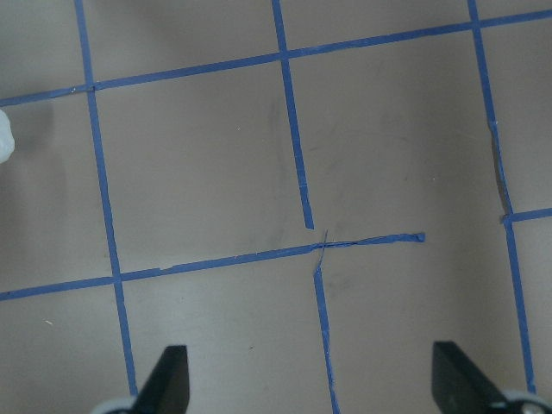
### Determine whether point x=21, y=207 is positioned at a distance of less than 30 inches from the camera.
yep

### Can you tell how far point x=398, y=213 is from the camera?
Looks like 19.2 inches.

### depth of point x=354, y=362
The camera is 19.2 inches from point x=354, y=362.

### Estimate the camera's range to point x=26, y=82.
About 19.5 inches from the camera.

